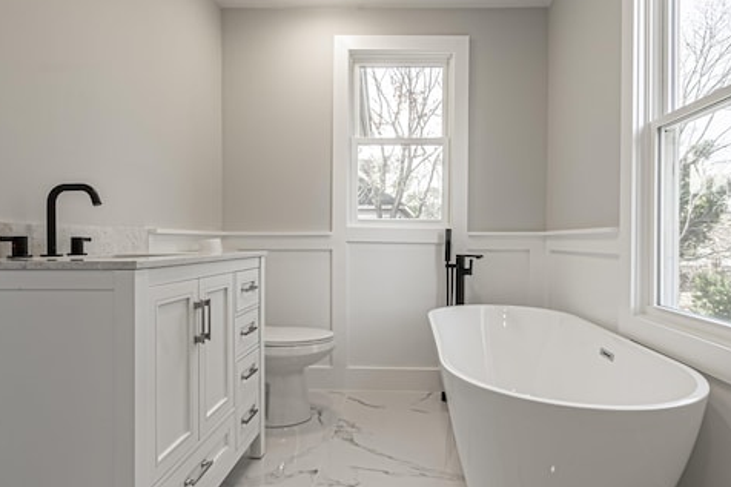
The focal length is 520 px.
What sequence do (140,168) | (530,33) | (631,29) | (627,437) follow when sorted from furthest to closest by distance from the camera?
(530,33), (140,168), (631,29), (627,437)

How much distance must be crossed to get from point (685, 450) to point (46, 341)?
1.52 meters

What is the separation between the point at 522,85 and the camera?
127 inches

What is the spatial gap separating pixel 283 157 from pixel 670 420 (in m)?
2.69

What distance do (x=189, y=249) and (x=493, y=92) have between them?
205 cm

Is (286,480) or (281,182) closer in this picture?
(286,480)

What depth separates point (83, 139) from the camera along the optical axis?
1.97m

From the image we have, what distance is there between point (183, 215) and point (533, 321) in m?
1.92

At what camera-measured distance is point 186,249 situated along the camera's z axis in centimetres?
283

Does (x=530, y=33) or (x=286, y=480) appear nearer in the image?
(x=286, y=480)

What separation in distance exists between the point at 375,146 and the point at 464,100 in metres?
0.64

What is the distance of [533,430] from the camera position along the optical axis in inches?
46.0

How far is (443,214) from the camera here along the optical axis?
3342mm

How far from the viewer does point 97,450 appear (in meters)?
1.24

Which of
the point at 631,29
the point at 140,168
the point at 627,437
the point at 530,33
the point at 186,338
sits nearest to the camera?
the point at 627,437

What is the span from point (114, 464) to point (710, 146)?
194cm

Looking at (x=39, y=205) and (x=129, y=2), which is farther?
(x=129, y=2)

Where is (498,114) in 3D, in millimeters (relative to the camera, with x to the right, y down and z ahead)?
(845, -819, 3232)

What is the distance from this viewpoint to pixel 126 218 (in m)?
2.26

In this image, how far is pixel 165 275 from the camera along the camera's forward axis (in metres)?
1.41

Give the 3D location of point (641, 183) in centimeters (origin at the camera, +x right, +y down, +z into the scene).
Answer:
(109, -24, 199)

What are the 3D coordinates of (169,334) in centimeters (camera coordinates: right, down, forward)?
(-53, 25, 144)

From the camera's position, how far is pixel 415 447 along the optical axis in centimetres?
239
